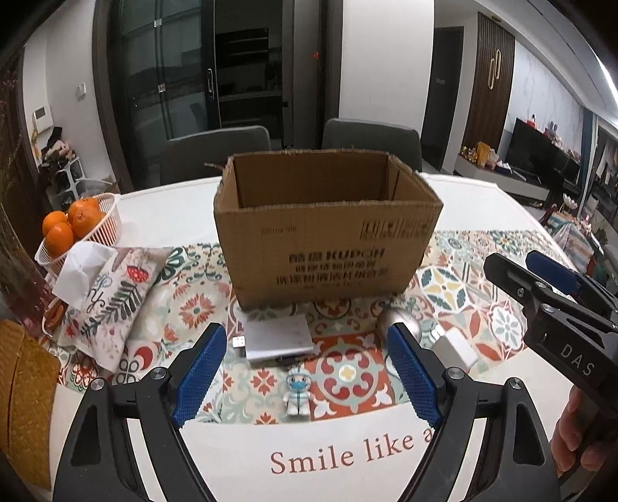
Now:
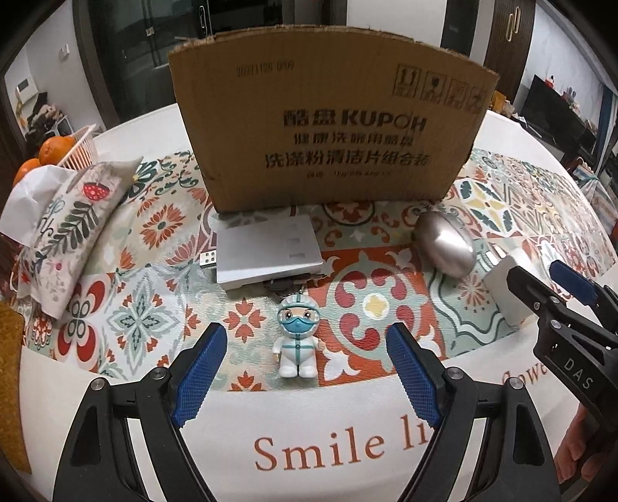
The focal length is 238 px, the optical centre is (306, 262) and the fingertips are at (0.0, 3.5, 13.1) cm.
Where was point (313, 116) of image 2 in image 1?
[308, 256]
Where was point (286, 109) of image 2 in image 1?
[291, 253]
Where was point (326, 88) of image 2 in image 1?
[316, 241]
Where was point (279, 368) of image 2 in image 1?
[287, 410]
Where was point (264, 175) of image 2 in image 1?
[274, 287]
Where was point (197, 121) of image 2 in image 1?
[233, 257]
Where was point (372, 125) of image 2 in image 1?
[346, 258]
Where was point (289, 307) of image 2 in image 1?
[293, 375]
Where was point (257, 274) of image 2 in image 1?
[272, 354]
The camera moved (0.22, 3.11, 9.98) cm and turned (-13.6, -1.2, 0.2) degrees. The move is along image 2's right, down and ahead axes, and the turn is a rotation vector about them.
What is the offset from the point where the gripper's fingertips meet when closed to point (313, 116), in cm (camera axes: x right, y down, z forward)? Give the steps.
In image 1: (308, 256)
Lens distortion: too large to triangulate
Depth by eye ~ 13.0 cm
Right of the camera ~ 0.5 cm
Down from the camera ~ -9.3 cm
From the fingertips = (right, down, depth) - fingertips = (0.5, -9.3, 13.0) - (0.0, 3.5, 13.1) = (0.5, -12.8, -0.1) cm
Between the fingers? no
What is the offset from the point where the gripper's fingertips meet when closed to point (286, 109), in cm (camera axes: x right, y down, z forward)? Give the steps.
In image 1: (291, 253)
Lens distortion: too large to triangulate
Depth by eye ~ 12.4 cm
Right of the camera ~ -1.2 cm
Down from the camera ~ -9.4 cm
From the fingertips = (right, down, depth) - fingertips = (-1.2, -9.4, 12.4) - (0.0, 3.5, 13.1) = (-1.2, -12.9, -0.7) cm
Between the fingers? no
